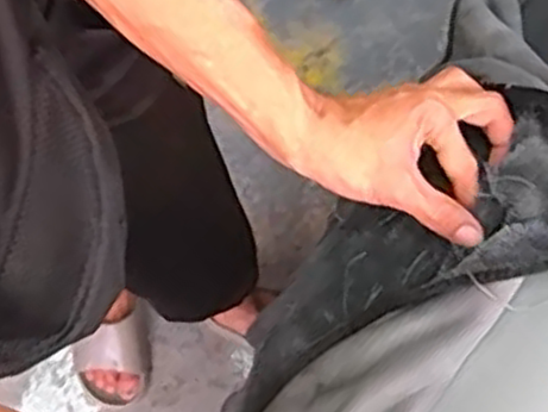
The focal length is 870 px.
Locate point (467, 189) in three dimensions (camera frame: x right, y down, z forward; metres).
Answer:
(0.119, -0.009, 0.538)

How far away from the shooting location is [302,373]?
555mm

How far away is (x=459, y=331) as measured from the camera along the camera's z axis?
48.8 cm

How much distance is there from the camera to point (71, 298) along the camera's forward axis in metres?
0.51

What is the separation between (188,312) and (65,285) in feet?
1.49

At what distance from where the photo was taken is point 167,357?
4.623 ft

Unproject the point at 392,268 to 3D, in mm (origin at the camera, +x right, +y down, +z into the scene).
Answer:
(79, 42, 576)

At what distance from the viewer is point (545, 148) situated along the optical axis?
0.54 metres

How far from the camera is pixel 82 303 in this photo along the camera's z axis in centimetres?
51.3

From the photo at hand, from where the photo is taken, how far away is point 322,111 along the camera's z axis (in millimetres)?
514

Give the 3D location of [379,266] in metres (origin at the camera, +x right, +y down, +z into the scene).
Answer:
(0.071, 0.041, 0.582)

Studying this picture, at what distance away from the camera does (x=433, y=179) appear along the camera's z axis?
54.2 centimetres

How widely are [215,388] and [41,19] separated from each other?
99.4cm

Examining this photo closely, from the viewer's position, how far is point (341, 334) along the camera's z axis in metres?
0.56

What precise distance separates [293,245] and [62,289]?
96.4cm
